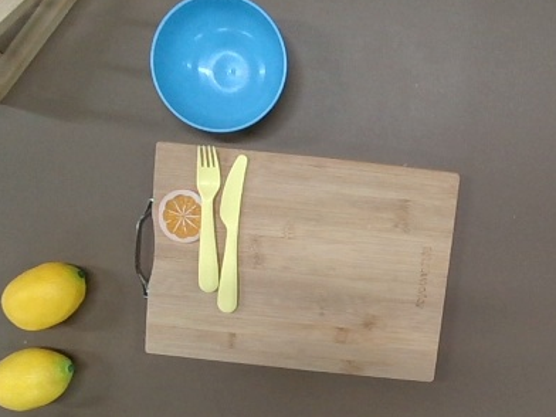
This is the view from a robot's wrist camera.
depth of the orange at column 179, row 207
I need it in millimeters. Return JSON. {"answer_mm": 595}
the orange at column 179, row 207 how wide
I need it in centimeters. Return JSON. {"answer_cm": 4.7}
